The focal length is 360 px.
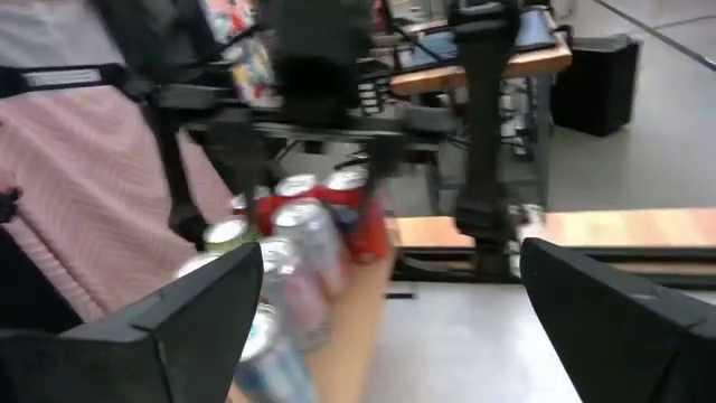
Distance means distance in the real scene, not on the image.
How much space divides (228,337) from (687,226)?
73.9 cm

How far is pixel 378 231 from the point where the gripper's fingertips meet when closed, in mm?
354

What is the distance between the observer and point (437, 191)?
6.666 ft

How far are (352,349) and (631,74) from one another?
8.593 feet

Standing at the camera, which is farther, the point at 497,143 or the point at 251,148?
the point at 497,143

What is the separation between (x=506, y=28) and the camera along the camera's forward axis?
437 mm

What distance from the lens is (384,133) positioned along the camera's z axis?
23.1 cm

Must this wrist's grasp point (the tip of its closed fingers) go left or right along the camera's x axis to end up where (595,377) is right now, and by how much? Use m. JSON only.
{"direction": "right", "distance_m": 0.042}

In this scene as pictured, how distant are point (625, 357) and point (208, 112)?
0.767 feet

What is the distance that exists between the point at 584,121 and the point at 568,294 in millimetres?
2760

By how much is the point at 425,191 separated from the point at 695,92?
2.046 m

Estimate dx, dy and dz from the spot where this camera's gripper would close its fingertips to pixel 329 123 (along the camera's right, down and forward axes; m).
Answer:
(-0.029, -0.070, 0.131)

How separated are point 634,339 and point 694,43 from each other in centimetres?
422.8

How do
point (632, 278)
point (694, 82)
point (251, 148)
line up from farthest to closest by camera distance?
point (694, 82) > point (251, 148) > point (632, 278)

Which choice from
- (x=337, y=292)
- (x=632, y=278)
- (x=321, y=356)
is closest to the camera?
(x=632, y=278)

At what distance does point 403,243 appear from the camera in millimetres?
737

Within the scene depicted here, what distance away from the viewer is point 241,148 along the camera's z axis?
23.8cm

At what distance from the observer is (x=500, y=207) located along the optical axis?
1.717 ft

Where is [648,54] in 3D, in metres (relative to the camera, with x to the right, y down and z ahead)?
(2.549, -1.285, 3.141)

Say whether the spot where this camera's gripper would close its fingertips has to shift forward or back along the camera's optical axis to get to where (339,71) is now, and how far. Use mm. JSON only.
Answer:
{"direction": "forward", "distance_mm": 104}

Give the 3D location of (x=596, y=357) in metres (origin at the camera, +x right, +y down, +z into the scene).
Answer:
(0.053, 0.034, 0.079)

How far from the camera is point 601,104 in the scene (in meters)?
2.232

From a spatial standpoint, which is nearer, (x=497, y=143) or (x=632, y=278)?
(x=632, y=278)

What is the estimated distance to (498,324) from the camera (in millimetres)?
530

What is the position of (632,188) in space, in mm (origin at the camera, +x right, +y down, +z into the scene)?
(1402, -63, 1828)

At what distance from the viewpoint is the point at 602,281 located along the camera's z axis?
0.080m
